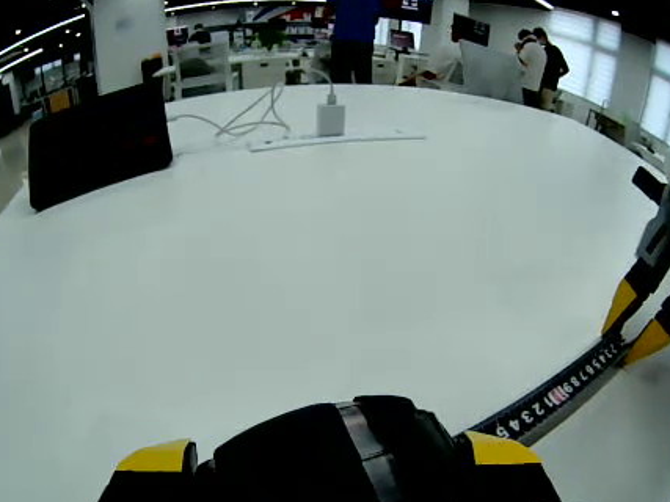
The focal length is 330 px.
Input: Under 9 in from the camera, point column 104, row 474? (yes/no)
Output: Yes
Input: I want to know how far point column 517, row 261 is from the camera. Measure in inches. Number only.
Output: 10.6
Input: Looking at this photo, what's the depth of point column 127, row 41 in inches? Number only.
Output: 136.9
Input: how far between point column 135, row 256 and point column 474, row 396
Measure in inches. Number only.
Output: 11.0
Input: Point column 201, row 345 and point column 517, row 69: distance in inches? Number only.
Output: 79.6
